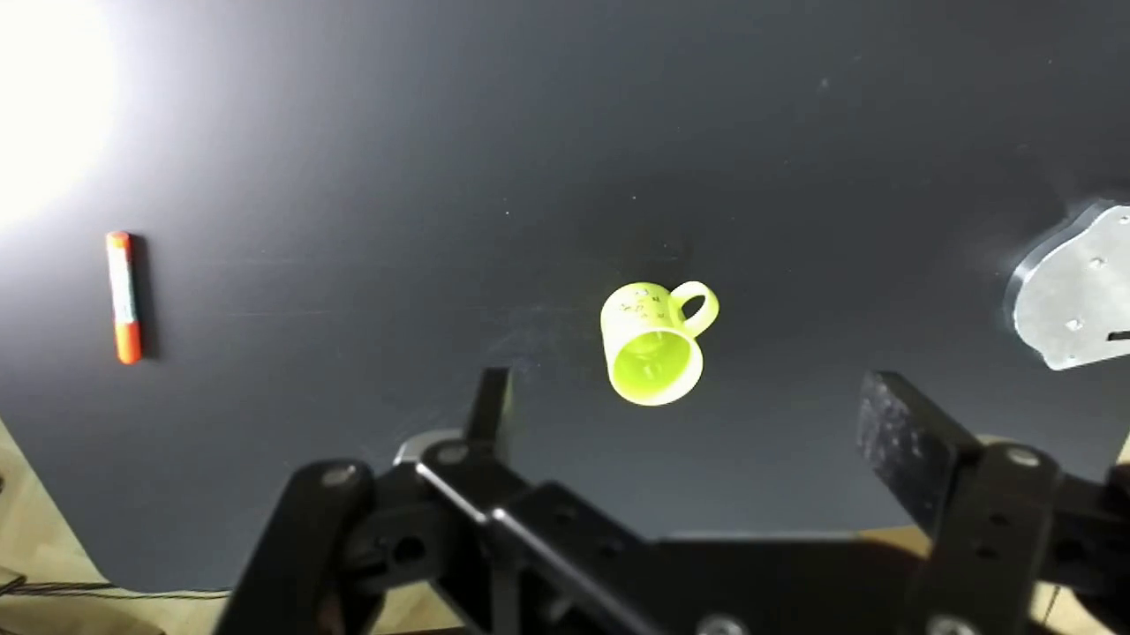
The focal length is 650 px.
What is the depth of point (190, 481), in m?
0.778
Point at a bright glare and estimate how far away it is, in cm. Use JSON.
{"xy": [44, 106], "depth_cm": 55.3}
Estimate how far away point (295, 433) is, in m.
0.748
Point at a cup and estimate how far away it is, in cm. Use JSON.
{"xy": [629, 321], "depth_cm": 61.0}
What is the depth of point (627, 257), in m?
0.654
